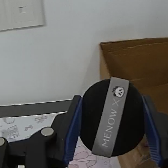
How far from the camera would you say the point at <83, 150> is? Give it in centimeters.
44.4 cm.
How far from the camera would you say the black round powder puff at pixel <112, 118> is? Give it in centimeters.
10.5 cm.
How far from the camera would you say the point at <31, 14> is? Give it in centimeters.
33.3 cm.
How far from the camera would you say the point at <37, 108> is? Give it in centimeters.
54.9 cm.
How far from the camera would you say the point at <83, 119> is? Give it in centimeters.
11.2 cm.
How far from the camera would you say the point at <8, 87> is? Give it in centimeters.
49.6 cm.
